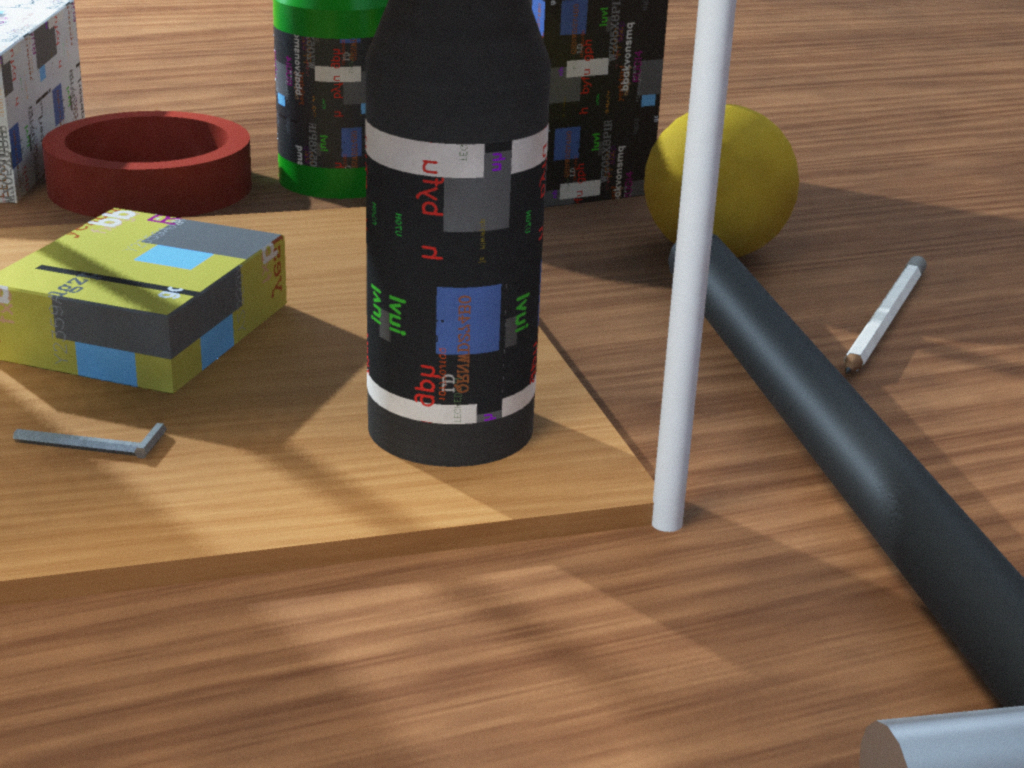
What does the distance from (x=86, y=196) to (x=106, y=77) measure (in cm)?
25.0

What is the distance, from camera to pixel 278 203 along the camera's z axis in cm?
68.9

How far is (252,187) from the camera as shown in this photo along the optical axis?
27.91 inches

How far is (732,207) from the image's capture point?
1.987ft

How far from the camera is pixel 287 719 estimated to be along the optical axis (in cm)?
35.4

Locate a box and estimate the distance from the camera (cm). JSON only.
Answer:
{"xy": [140, 298], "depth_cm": 48.8}

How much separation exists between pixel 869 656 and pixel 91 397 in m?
0.26

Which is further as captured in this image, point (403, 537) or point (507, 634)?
point (403, 537)

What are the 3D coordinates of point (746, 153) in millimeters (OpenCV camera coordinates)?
(97, -95, 603)

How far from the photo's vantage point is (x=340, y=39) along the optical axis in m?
0.67

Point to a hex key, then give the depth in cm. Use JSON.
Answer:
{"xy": [92, 441], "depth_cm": 45.1}

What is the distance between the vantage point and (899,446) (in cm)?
43.9

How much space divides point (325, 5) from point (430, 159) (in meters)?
0.28

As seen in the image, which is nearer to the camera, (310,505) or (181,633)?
(181,633)

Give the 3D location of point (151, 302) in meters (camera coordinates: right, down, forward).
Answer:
(-0.120, -0.027, 0.486)

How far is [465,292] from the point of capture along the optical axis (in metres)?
0.43

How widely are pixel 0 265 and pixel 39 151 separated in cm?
13.7

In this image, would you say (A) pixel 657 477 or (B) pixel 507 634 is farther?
(A) pixel 657 477

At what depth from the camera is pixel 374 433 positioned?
1.520 feet
